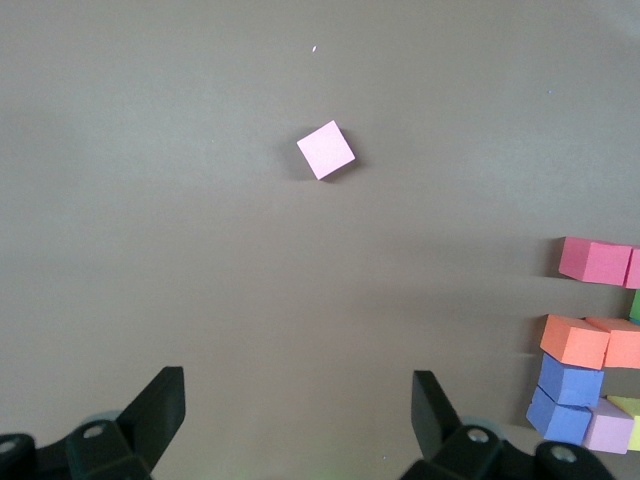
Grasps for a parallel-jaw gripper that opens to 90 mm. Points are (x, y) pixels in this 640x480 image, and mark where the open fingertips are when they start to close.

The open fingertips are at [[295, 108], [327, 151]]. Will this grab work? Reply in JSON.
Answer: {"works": false, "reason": "finger_hits_object"}

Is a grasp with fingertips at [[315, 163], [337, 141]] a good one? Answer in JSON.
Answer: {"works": false, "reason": "too_narrow"}

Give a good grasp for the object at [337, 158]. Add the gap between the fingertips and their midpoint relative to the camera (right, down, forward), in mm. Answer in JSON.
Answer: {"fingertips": [[303, 166], [350, 138]], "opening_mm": 79, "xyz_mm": [5, -134, 567]}

